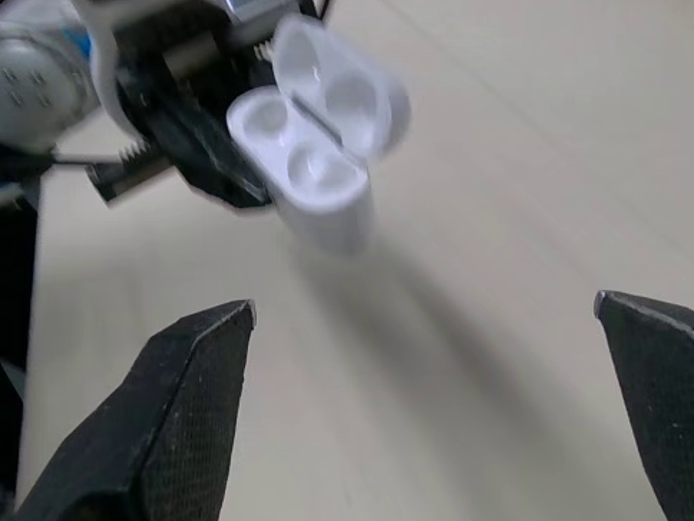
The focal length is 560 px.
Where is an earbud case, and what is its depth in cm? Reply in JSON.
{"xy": [311, 134], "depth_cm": 14.4}
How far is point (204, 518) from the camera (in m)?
0.07
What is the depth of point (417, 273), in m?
0.33
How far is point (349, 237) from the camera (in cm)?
14.4
